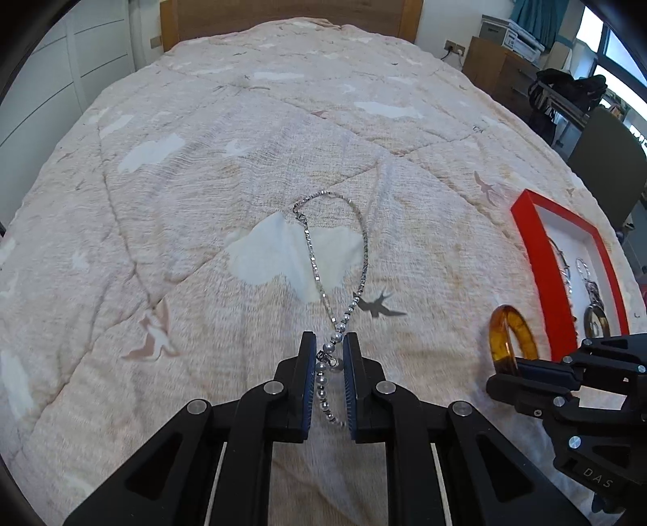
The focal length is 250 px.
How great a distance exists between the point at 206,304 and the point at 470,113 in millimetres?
667

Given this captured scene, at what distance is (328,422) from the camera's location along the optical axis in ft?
0.395

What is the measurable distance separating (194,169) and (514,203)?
37.3cm

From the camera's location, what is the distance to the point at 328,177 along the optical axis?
0.218m

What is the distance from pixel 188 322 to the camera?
0.137 m

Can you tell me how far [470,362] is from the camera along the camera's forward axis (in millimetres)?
143

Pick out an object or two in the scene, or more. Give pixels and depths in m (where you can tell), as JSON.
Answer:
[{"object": "quilted bed", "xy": [202, 182], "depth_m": 0.201}, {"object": "silver chain necklace", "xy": [324, 259]}]

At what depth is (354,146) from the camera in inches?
10.09

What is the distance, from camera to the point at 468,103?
495mm

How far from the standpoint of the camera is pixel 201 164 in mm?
215

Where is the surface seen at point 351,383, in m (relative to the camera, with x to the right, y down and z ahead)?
(0.008, 0.040, 0.086)

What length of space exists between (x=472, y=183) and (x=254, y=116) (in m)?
0.293

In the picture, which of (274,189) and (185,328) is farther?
(274,189)

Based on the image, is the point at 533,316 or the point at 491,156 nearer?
the point at 533,316

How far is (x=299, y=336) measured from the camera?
14.3 cm

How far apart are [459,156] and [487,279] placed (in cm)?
20.9

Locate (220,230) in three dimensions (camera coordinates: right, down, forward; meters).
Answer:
(-0.083, -0.035, 0.175)

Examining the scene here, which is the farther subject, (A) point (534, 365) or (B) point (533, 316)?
(B) point (533, 316)
